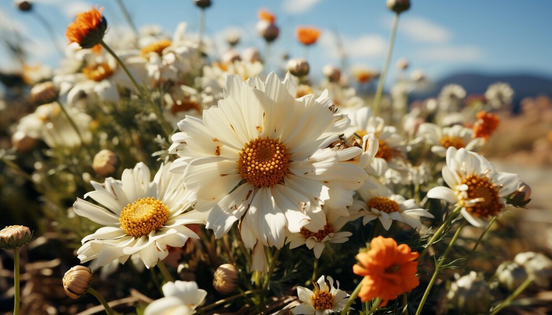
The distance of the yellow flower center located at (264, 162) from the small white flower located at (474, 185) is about 4 inches.
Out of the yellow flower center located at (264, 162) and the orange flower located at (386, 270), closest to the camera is the orange flower.
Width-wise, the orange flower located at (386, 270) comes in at 1 inch.
